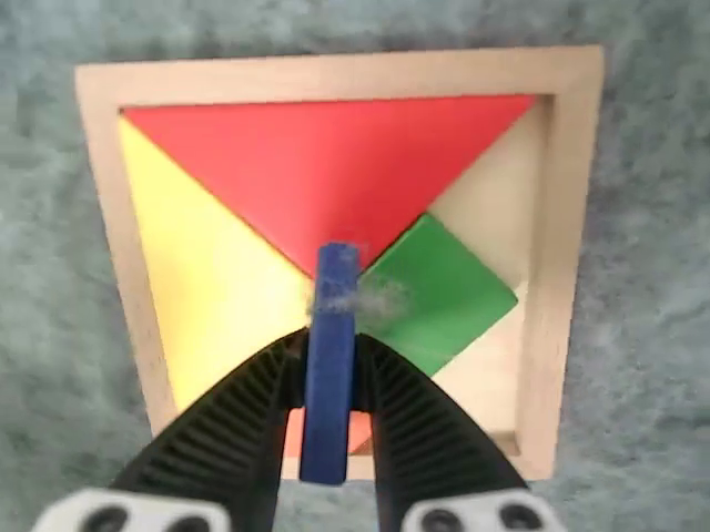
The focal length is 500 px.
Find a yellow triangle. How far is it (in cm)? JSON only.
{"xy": [201, 278], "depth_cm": 14.1}
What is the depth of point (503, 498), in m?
0.077
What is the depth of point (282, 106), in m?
0.121
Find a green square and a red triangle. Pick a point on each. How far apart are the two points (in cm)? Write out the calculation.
Green square: pixel (437, 294), depth ≈ 13.4 cm
Red triangle: pixel (334, 154), depth ≈ 12.4 cm
Gap in the image plane ≈ 4.4 cm
Depth gap = 13.4 − 12.4 = 1.0 cm
Straight-line distance = √(gap in the image plane² + depth gap²) = √(4.4² + 1.0²) = 4.5 cm
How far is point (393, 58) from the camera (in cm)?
11.5
